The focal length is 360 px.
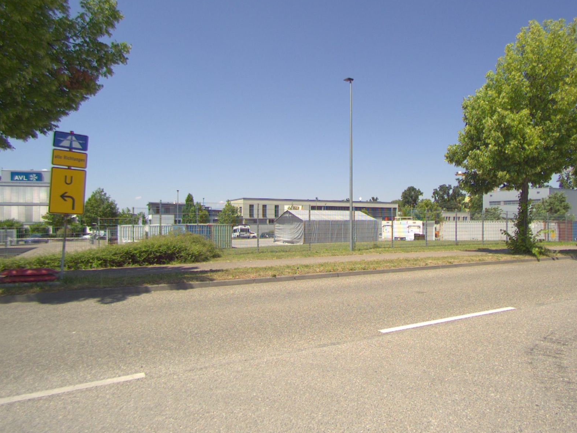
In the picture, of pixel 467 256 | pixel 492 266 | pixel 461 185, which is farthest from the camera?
pixel 461 185

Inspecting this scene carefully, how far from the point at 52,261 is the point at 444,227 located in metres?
41.3

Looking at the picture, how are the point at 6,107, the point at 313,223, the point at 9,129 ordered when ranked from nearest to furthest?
the point at 6,107 < the point at 9,129 < the point at 313,223

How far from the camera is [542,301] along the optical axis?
6281mm

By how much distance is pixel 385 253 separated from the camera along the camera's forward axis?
13612 millimetres

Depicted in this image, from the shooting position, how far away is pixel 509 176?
13.2m

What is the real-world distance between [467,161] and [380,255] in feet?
16.5

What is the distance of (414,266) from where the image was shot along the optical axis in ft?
33.8

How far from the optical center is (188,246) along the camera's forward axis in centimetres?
1196

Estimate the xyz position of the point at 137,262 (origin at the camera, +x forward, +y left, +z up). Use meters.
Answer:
(11.25, 4.62, -1.36)

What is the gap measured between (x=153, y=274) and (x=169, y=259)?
149 inches

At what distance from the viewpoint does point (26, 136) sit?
6.97 metres

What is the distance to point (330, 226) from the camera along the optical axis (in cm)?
4601

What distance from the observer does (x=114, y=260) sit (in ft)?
36.5

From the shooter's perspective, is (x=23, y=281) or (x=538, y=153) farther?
(x=538, y=153)

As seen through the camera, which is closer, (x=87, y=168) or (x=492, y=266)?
(x=87, y=168)

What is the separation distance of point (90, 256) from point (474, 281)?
10.4 metres

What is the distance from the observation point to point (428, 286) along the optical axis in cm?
751

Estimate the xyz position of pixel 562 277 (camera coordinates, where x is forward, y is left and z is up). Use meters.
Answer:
(8.80, -6.93, -1.49)

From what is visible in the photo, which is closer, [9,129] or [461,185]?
[9,129]

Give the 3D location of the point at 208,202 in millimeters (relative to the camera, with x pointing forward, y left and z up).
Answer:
(14282, 3121, 538)

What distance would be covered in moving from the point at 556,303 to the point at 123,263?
10.7m

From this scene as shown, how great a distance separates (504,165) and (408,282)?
7.93 metres
